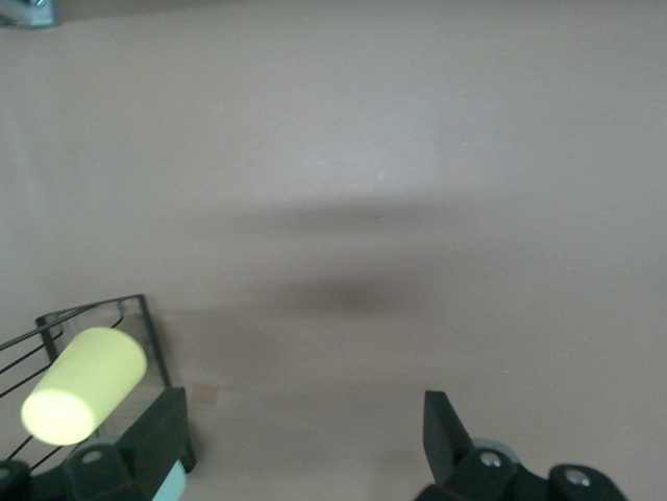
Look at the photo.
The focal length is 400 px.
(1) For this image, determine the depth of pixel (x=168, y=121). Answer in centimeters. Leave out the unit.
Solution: 43.0
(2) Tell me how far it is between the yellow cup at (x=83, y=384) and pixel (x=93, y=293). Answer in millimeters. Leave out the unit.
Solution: 167
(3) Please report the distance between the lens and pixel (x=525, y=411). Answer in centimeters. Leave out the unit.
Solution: 46.1
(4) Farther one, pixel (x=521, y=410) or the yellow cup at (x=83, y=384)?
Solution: pixel (x=521, y=410)
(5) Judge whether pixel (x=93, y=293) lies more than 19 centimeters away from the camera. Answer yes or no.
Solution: Yes.
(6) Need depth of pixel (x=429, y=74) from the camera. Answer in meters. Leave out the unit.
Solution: 0.407
